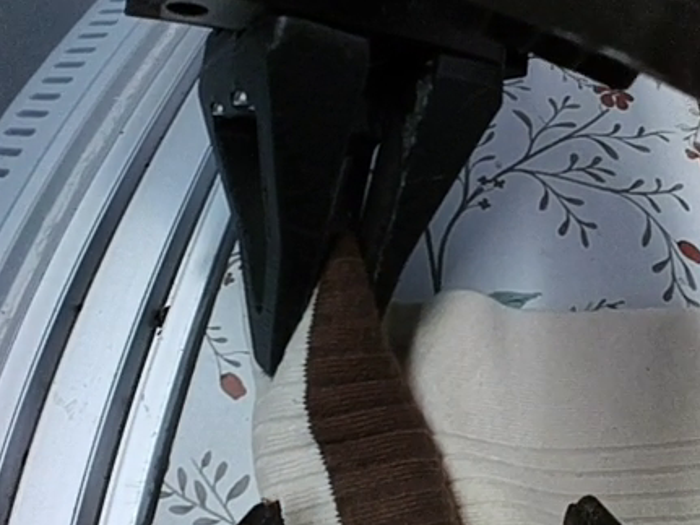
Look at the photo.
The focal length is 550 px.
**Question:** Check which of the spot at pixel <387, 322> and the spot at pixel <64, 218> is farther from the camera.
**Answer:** spot at pixel <64, 218>

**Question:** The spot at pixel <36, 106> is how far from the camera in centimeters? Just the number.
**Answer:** 21.1

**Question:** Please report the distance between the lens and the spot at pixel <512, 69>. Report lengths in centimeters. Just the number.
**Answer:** 13.7

